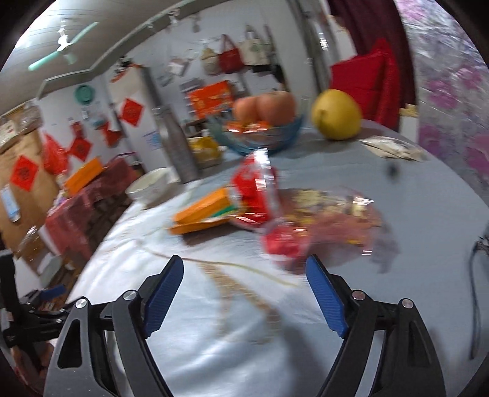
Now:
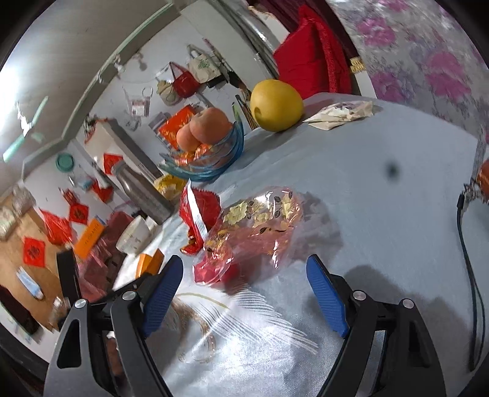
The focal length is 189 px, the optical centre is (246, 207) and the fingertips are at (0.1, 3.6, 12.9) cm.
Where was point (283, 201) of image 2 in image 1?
[358, 202]
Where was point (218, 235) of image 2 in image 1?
[297, 212]
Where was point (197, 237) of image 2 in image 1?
[265, 207]
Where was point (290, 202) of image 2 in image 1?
[365, 206]
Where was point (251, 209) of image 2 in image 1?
[324, 199]
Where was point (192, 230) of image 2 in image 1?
[254, 199]
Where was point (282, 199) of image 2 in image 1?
[356, 201]
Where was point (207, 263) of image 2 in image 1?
[284, 236]
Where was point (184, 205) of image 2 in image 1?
[247, 172]
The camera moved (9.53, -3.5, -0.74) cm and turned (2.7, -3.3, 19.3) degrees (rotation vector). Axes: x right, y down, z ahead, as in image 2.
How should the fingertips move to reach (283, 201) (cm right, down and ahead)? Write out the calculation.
Match in image 1: (358, 202)
Lens distortion: too large to triangulate
Depth ≈ 19.5 cm
Right of the camera = (x − centre x) × depth ÷ focal length = (283 − 246) × 19.5 ÷ 189 = 3.8 cm
Down from the camera = (y − centre y) × depth ÷ focal length = (201 − 207) × 19.5 ÷ 189 = -0.6 cm
Offset = (right, down, depth) − fingertips = (3.8, -0.6, 19.5) − (0.1, 3.6, 12.9) = (3.7, -4.2, 6.6) cm
Between the fingers? no
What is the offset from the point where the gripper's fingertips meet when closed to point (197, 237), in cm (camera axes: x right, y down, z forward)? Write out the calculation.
Match in image 1: (265, 207)
Lens distortion: small
With the camera's turn undone = (265, 207) rotated by (-2.7, 3.3, -19.3) degrees = (276, 208)
Shift in x = 276 − 197 = 79 px
Pixels from centre = 276 − 246 = 30 px
Depth = (focal length × move right − pixels from centre × move ahead) ÷ shift = (189 × 9.53 − 30 × (-0.74)) ÷ 79 = (1801.17 − (-22.2)) ÷ 79 = 1823.37 ÷ 79 = 23.1 cm
Right of the camera = (x − centre x) × depth ÷ focal length = (197 − 246) × 23.1 ÷ 189 = -6.0 cm
Down from the camera = (y − centre y) × depth ÷ focal length = (237 − 207) × 23.1 ÷ 189 = 3.7 cm
Offset = (right, down, depth) − fingertips = (-6.0, 3.7, 23.1) − (0.1, 3.6, 12.9) = (-6.1, 0.1, 10.2) cm
Between the fingers? no
